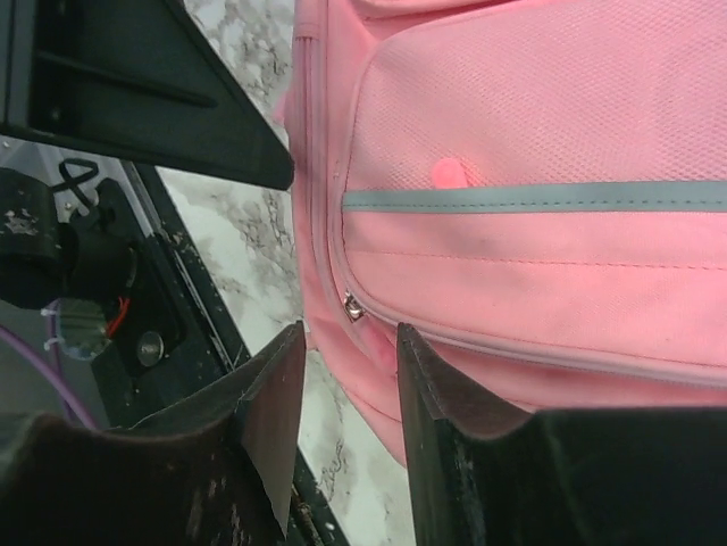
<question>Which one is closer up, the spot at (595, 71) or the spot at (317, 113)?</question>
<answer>the spot at (595, 71)</answer>
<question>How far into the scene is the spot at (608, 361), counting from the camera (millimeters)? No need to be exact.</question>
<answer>146 millimetres</answer>
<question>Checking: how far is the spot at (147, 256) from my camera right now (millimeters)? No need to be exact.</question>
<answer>404 millimetres</answer>
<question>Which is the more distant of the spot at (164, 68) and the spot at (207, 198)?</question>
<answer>the spot at (207, 198)</answer>
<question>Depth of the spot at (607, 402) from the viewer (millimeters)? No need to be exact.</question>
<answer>158 millimetres</answer>
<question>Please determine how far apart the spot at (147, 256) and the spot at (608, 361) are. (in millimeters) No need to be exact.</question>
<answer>384 millimetres</answer>
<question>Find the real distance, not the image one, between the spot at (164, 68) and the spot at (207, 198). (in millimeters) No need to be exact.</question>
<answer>264 millimetres</answer>
